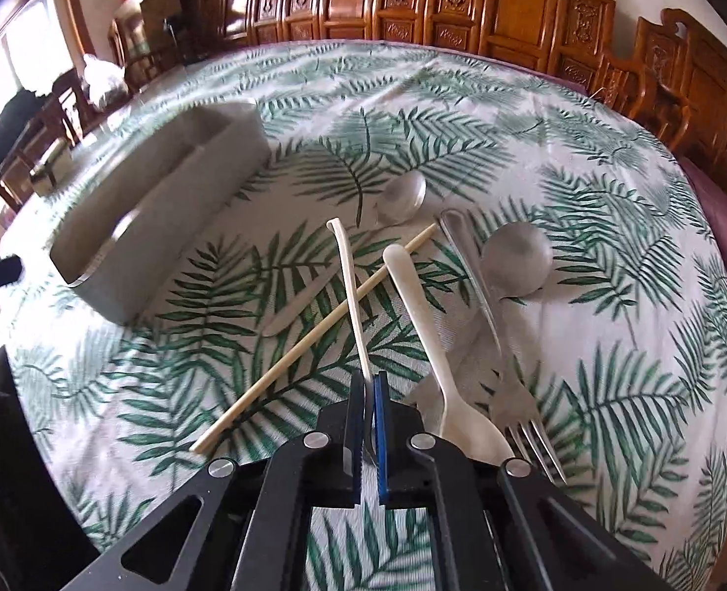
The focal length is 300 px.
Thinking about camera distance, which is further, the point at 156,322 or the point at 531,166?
the point at 531,166

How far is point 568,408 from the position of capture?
12.5cm

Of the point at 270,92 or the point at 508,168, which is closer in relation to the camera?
the point at 508,168

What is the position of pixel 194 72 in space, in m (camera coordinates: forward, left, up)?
(0.568, 0.467, 0.619)

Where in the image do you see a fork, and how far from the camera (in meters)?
(504, 350), 0.146 meters

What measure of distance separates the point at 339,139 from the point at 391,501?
0.28 m

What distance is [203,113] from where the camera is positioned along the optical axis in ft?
0.78

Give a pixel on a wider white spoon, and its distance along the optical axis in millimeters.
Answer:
(434, 348), 145 millimeters

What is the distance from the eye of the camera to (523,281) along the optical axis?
0.16m

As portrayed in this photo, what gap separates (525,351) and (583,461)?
72mm

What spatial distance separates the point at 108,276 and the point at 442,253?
20.9 cm

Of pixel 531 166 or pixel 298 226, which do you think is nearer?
pixel 298 226

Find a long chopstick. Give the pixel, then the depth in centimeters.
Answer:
(315,338), 15.3 centimeters

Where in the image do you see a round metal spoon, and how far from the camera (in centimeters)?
(515, 262), 16.0 centimeters

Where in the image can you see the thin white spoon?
[354,299]

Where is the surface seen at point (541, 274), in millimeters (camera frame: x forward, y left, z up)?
(156, -104, 13)

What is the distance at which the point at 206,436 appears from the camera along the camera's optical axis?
0.416ft

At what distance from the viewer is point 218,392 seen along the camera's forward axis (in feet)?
0.47

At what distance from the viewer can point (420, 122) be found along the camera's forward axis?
0.27m

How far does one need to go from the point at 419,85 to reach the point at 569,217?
274 mm

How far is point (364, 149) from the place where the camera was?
0.24 metres

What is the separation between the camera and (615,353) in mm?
137
